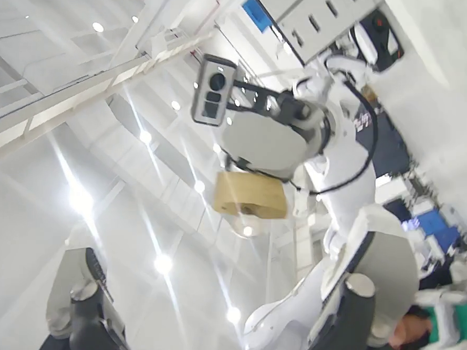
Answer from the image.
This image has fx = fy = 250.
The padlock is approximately 2.8cm in width.
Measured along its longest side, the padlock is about 4.6cm.
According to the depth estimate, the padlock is 15.4cm from the camera.
